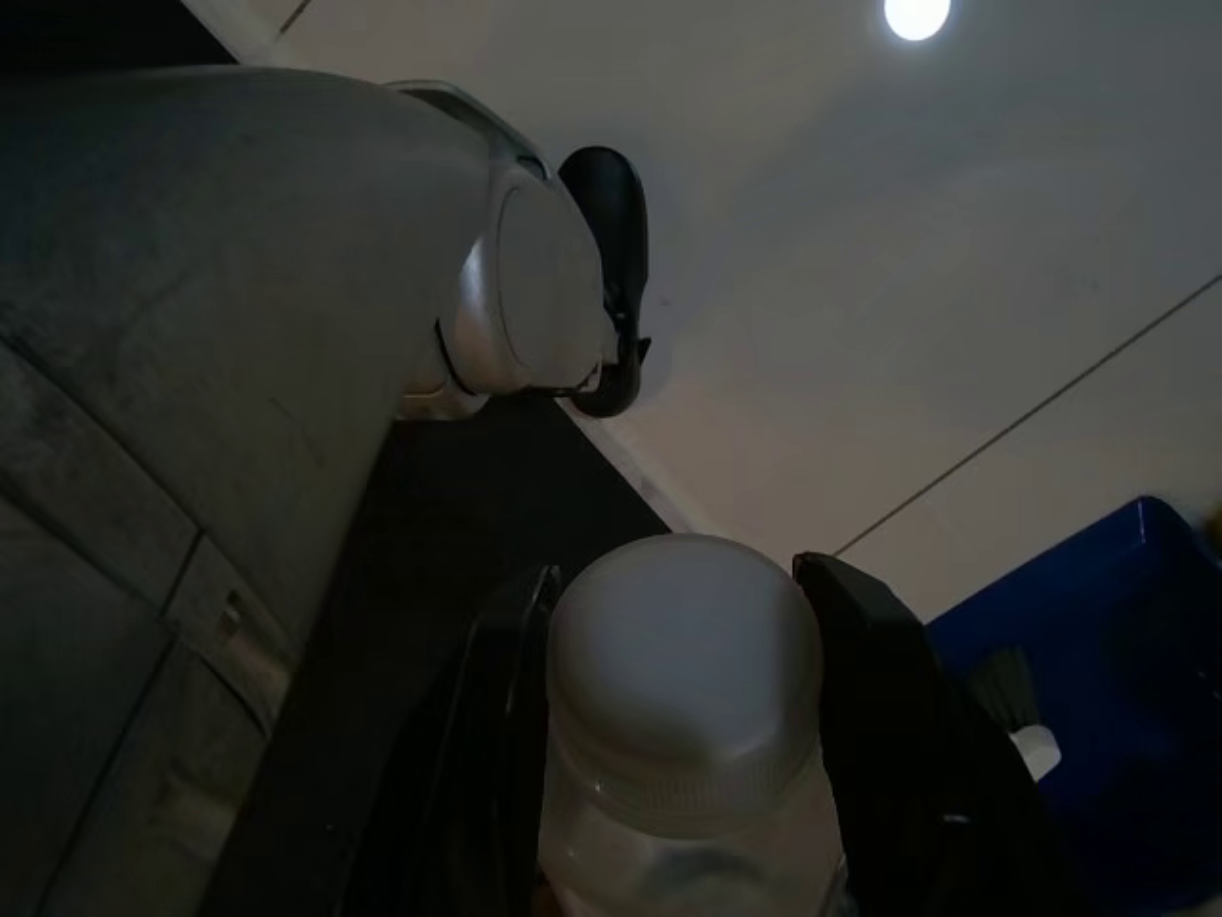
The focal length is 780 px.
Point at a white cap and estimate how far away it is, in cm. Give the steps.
Position in the image: (684, 650)
Opposite edges: (684, 535), (684, 835)
Size in pixels = 835 − 535 = 300 px
Real size ≈ 3.6 cm
Distance from the camera = focal length × real size / size in pixels = 780 × 3.6 / 300 = 9.4 cm
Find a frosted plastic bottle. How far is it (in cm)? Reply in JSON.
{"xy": [684, 793], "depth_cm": 8.9}
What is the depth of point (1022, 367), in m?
0.577
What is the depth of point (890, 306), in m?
0.574
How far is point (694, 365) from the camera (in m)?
0.610
